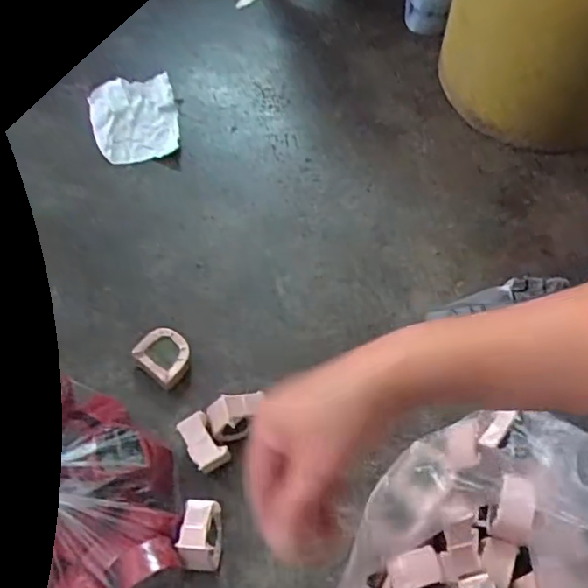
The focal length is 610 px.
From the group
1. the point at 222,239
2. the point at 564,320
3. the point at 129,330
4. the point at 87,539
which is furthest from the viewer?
the point at 222,239

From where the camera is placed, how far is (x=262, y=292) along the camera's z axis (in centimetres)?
62.5

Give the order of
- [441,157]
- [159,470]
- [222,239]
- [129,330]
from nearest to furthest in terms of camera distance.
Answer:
[159,470]
[129,330]
[222,239]
[441,157]

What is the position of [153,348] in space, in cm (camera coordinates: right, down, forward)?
(-13.0, 5.1, 56.4)

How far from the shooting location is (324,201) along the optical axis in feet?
2.23

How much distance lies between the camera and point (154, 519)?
1.555 ft

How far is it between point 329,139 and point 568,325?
0.45 metres

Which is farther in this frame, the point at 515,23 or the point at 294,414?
the point at 515,23

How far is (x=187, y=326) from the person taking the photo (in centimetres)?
59.8

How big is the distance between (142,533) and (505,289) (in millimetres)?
408

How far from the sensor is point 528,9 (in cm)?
61.8

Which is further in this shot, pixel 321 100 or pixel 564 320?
pixel 321 100

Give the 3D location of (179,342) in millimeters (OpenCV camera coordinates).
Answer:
(-106, 45, 567)

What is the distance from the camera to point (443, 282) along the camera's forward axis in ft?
2.07

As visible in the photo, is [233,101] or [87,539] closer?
[87,539]

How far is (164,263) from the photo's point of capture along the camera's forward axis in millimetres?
633

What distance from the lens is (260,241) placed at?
0.65 m

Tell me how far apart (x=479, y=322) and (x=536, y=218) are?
0.40 m

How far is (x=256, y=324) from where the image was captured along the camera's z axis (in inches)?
23.91

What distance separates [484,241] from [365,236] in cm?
13.1

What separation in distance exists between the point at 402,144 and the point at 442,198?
0.08 m

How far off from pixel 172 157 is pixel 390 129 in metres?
0.26

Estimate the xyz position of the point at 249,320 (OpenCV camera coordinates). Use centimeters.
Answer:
(-4.4, 2.7, 60.9)
